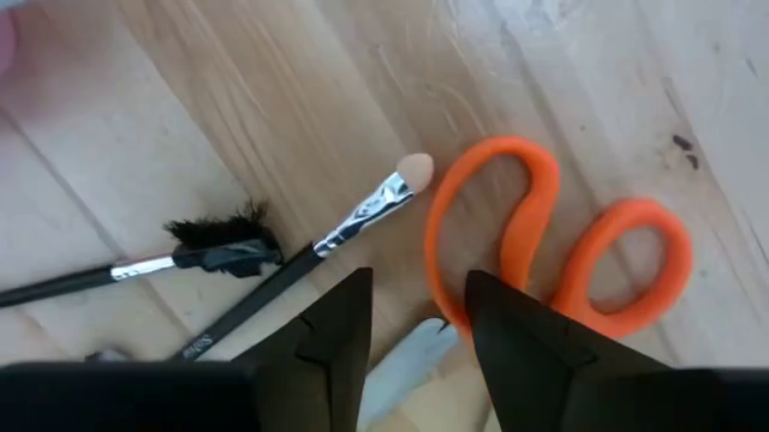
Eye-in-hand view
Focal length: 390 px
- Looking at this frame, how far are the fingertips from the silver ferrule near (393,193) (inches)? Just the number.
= 1.1
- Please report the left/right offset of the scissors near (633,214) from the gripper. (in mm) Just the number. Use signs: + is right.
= +51
